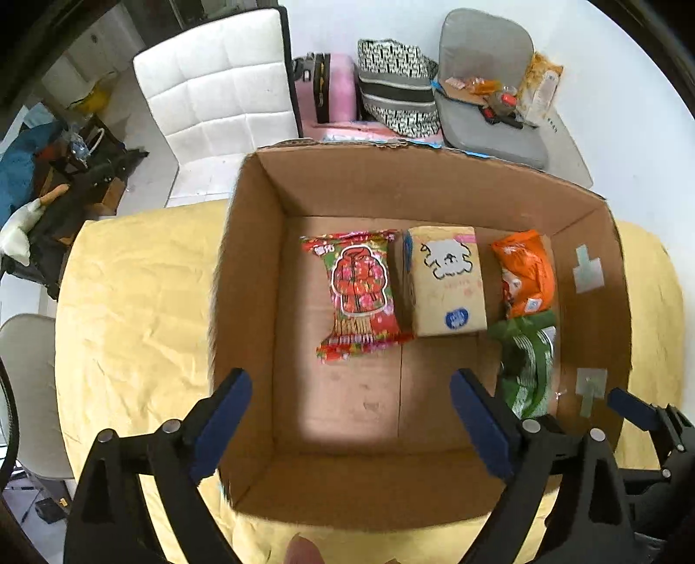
Euclidean the red packet @ (358, 295)–the desk @ (130, 304) (centimetres): 28.1
measured depth of the red packet @ (358, 295) (centimetres): 22.3
greater camera distance (the spot at pixel (516, 460), the spot at pixel (491, 317)): spot at pixel (491, 317)
depth at the spot at pixel (259, 273) (centimetres): 20.6
nearest pick (the spot at pixel (539, 121), the spot at pixel (516, 241)): spot at pixel (516, 241)
